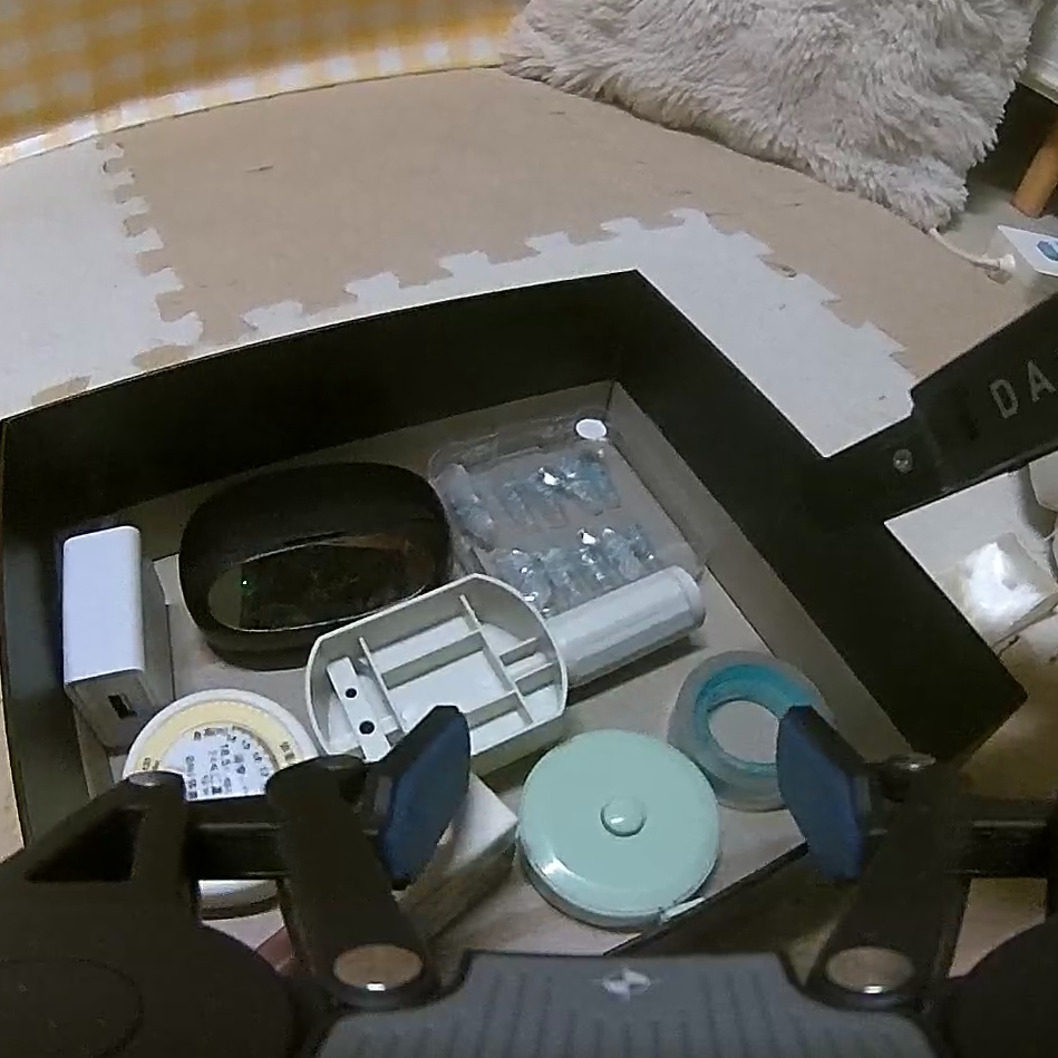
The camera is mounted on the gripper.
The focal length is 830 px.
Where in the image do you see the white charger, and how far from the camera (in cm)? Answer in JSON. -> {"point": [103, 611], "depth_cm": 17.7}
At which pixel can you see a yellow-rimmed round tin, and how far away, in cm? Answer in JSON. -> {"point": [220, 739], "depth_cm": 17.7}
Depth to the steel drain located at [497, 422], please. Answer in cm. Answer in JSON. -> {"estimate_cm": null}
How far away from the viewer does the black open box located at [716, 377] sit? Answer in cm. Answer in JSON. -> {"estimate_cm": 23.8}
